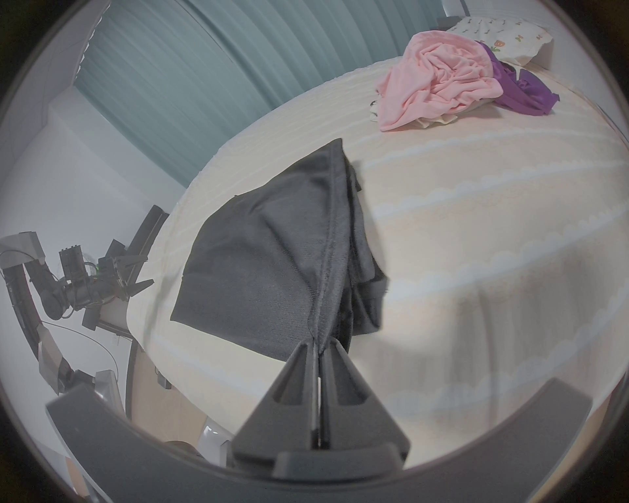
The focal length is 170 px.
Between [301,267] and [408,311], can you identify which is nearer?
[408,311]

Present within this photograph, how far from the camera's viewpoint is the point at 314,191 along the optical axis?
0.174 m

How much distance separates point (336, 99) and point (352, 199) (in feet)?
1.635

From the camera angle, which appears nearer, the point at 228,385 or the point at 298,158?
the point at 228,385

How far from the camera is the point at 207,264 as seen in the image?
218 millimetres

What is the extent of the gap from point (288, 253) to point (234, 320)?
0.089m

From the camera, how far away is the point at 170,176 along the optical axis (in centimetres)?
176.8

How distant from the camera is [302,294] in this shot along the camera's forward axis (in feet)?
0.435

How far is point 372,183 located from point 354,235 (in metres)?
0.081

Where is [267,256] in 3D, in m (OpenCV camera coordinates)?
(-0.047, 0.005, 0.166)

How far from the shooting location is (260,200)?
8.34 inches

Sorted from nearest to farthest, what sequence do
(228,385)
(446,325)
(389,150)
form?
(446,325)
(228,385)
(389,150)

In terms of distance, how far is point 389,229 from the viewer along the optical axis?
139mm

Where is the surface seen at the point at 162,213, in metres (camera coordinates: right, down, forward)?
(-1.952, -0.491, 1.707)

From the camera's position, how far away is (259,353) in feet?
0.436

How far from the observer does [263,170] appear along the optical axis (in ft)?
1.139

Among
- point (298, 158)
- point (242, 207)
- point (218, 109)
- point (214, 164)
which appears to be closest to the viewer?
point (242, 207)

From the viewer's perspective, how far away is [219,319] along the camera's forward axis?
0.547 feet

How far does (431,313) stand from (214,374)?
0.711ft

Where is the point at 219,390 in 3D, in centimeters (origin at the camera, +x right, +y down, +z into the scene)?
(-10.1, 14.7, 13.4)

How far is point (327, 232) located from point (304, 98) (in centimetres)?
95.1

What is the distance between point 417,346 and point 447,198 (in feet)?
0.407

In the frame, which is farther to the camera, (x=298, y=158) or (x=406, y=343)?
(x=298, y=158)
